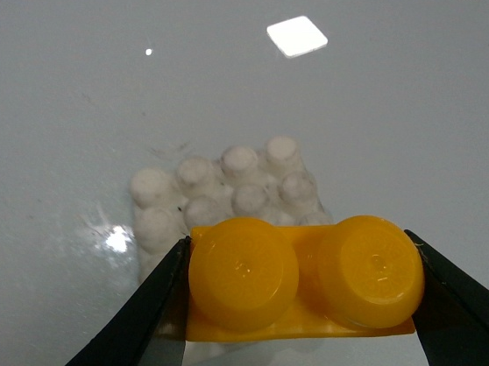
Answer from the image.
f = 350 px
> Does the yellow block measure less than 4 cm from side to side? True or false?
True.
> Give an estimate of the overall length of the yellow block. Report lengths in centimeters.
Roughly 5.4 cm.
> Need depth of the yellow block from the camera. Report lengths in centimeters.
Roughly 7.8 cm.
